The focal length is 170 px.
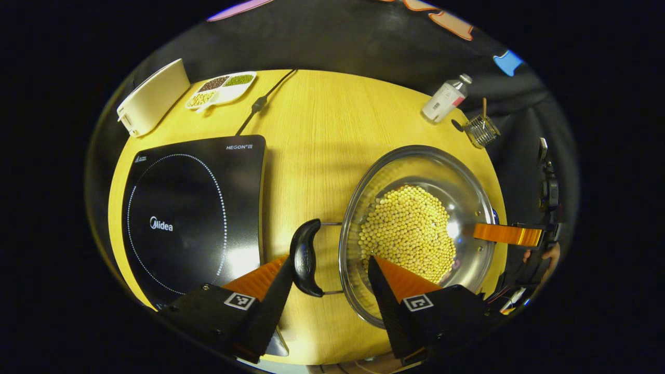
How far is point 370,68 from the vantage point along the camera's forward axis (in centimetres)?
31.1

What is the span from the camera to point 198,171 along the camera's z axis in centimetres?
14.6

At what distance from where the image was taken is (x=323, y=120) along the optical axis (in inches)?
10.08

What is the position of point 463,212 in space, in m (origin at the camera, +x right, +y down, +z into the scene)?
(0.214, 0.042, 0.208)

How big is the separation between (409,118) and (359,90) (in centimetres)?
13.3

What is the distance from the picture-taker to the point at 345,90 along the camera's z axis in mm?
299

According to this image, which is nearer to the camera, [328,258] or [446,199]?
[328,258]

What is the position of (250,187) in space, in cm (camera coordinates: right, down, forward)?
(-8.4, -0.3, 15.5)

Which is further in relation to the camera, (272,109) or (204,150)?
(272,109)

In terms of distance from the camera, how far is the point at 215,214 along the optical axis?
137 mm

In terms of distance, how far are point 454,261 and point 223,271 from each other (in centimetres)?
32.1

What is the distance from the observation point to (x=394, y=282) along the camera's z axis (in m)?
0.094

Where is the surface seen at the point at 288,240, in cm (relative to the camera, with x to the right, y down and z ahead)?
(-5.4, 6.9, 18.5)

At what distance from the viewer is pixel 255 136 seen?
0.570ft

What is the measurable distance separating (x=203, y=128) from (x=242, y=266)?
0.845 feet

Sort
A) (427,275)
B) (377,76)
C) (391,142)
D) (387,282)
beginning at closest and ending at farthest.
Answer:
(387,282)
(427,275)
(391,142)
(377,76)

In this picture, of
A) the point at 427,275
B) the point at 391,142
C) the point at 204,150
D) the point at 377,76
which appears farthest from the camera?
the point at 377,76

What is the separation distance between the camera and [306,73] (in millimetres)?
299

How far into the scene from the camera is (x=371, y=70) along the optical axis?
31.9 cm

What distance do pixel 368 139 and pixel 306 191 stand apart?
14.5 centimetres

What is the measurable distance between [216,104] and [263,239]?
0.292m

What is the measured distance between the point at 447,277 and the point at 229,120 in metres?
0.464

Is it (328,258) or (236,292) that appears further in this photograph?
(328,258)
